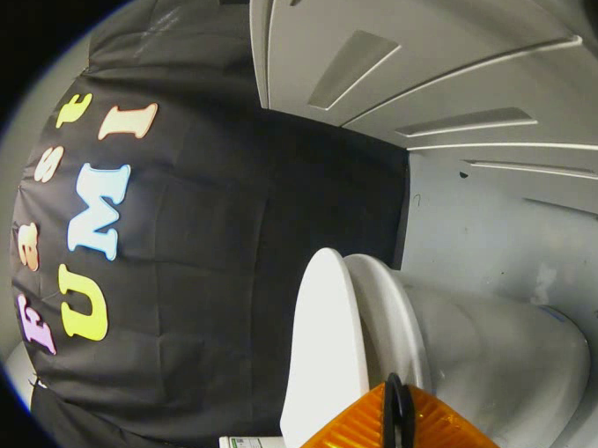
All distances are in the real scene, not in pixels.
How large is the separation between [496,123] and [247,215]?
0.890 meters

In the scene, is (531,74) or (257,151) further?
(257,151)

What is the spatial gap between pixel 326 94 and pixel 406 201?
0.921 m

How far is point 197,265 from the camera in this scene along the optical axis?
96.3 cm

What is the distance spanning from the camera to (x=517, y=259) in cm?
49.7

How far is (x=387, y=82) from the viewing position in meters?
0.193

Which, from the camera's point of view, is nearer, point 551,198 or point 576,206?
point 576,206

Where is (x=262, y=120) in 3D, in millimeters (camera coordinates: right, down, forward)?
(-174, -461, 1072)

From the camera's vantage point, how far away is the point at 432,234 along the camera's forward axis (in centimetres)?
82.4

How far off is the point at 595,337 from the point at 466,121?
494mm

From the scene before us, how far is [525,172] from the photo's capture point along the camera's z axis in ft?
0.951

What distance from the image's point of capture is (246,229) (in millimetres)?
1003

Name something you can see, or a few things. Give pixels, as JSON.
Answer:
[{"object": "toilet lid", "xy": [324, 343]}]

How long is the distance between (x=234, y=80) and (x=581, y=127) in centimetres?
115.7

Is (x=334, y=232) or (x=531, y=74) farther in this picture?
(x=334, y=232)

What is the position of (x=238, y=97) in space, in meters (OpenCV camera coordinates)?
(-0.287, -0.573, 1.042)

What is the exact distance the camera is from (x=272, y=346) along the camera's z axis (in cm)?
94.8

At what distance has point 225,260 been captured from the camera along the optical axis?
978 mm
